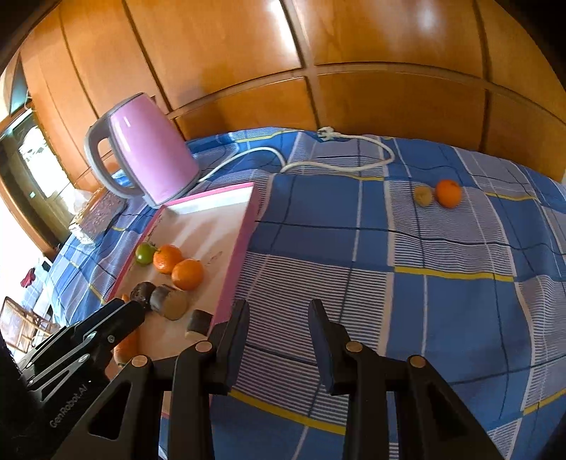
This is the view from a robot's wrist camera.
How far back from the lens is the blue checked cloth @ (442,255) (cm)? It's roughly 18.5 centimeters from the lens.
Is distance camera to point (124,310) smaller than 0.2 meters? yes
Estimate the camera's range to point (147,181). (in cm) Maybe 35.4 centimeters.
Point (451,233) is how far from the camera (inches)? Looks like 7.7 inches.
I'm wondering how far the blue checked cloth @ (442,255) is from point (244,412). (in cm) I'd say 24.3 centimeters.
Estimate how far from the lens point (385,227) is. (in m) Estimated at 0.231 meters.
